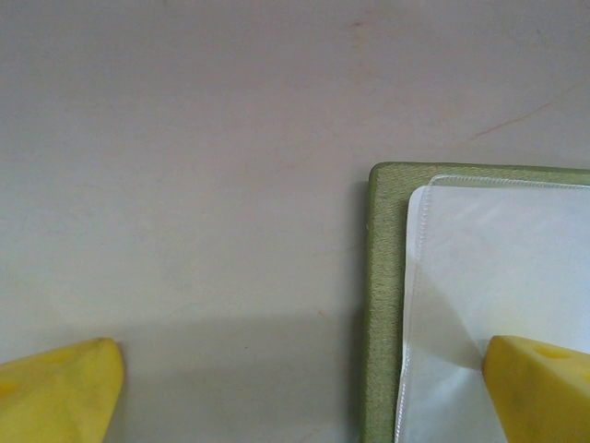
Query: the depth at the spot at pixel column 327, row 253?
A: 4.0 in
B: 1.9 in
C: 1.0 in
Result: A
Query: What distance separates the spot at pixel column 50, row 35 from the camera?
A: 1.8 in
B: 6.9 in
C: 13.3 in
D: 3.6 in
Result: D
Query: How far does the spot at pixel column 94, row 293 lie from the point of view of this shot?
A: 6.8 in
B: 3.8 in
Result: B
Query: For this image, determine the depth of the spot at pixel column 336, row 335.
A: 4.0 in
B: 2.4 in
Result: A
